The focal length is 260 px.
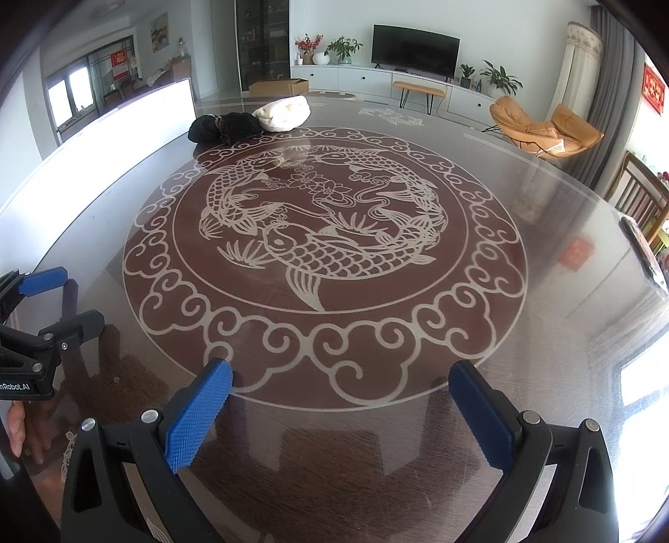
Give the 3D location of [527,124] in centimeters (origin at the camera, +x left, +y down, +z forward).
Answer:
(-133.8, -115.5, 117.9)

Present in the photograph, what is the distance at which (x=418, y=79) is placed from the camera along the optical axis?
5.941ft

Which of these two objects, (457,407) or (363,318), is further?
(363,318)

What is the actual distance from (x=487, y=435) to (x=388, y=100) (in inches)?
112.81

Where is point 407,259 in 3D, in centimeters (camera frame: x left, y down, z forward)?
(-4.3, -1.7, 15.8)

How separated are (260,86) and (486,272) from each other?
121.91 inches

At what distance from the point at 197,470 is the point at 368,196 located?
8.42 inches

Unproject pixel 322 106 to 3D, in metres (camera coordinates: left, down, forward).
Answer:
(0.030, -0.325, 0.381)

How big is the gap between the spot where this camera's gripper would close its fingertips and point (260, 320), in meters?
0.046

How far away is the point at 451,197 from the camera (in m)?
0.206

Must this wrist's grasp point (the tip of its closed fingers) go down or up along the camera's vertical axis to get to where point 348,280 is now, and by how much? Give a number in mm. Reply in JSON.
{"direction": "up", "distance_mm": 40}

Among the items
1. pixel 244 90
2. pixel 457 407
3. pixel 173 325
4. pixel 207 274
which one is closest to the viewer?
pixel 457 407

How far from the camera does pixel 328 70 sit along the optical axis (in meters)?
2.050

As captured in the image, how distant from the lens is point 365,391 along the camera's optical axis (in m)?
0.110

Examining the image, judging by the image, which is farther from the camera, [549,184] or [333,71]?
[333,71]

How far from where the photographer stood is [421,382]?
0.368ft

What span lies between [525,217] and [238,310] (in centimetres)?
26.4

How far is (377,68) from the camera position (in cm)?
192.9

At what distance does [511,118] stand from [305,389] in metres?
2.111

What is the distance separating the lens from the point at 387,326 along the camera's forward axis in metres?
0.130

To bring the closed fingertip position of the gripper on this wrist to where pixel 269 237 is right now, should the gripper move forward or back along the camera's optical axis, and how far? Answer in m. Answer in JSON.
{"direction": "forward", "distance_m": 0.037}

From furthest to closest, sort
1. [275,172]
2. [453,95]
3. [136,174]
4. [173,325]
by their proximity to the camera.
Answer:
[453,95], [136,174], [275,172], [173,325]

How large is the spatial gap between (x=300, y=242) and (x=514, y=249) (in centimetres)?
16.6

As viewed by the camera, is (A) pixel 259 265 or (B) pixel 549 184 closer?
(A) pixel 259 265

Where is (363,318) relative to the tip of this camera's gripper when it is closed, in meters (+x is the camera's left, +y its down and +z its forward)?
(-0.011, -0.020, 0.003)

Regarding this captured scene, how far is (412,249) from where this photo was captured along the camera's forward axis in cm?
16.3

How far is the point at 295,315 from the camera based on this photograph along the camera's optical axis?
5.21 inches
